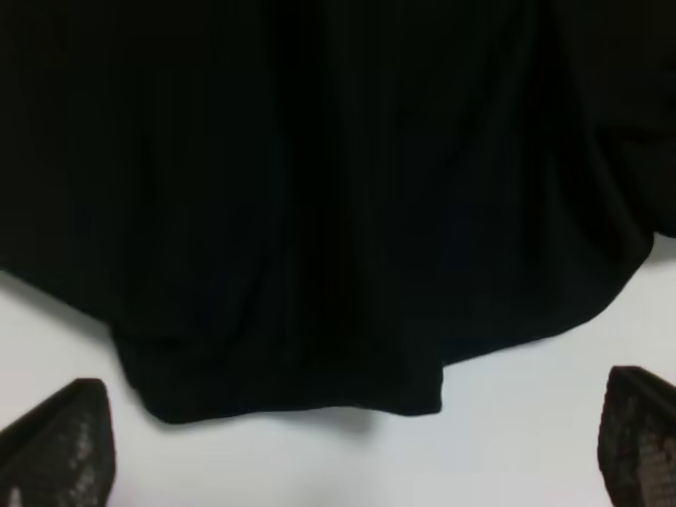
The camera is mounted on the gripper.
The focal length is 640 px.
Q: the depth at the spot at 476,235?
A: 25.6cm.
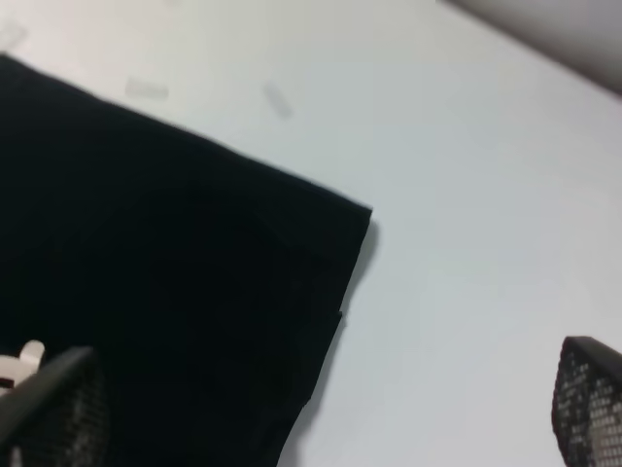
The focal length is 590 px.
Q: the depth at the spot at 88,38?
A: 48.1cm.
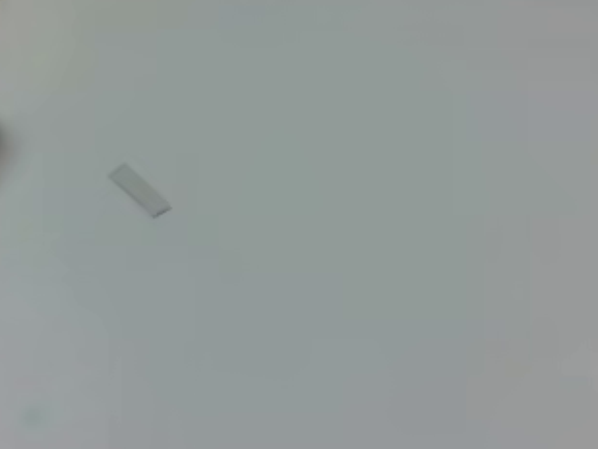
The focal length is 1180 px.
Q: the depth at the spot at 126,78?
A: 52.2cm.
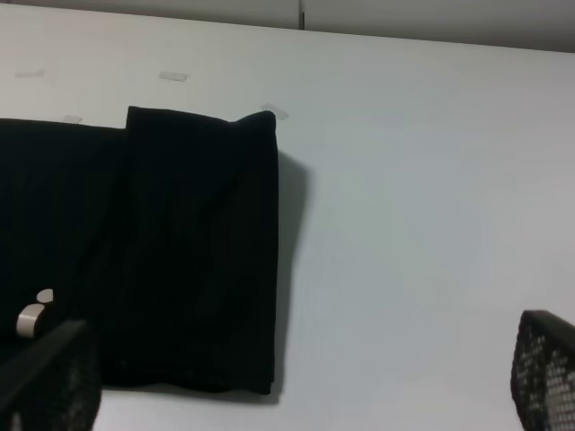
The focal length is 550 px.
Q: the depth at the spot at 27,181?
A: 47.8cm.
